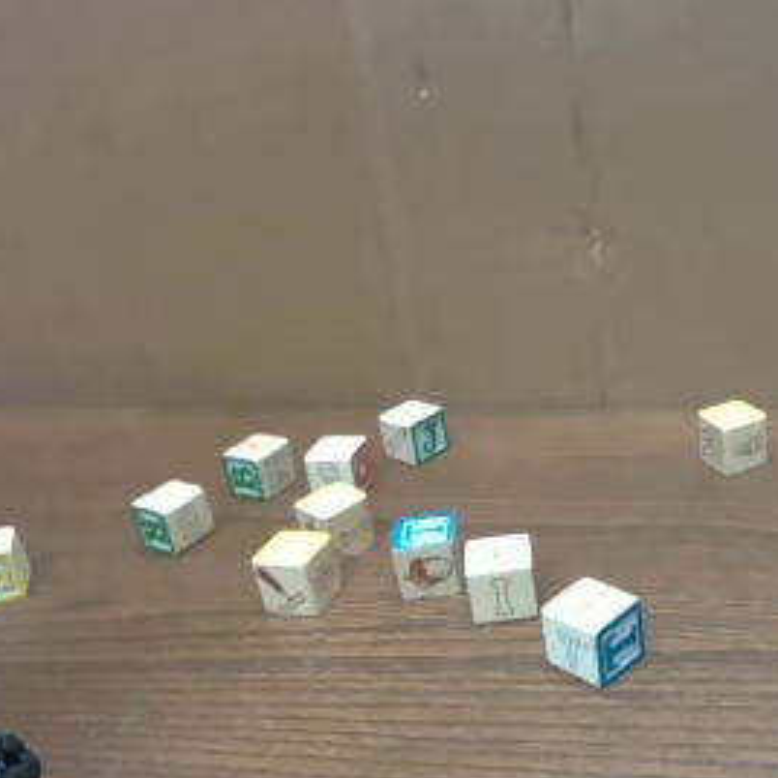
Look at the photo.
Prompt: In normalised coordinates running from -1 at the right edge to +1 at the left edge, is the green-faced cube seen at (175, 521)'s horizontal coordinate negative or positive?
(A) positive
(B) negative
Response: A

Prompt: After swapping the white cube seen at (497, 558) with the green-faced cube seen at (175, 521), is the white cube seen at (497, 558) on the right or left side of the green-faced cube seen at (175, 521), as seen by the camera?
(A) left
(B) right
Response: A

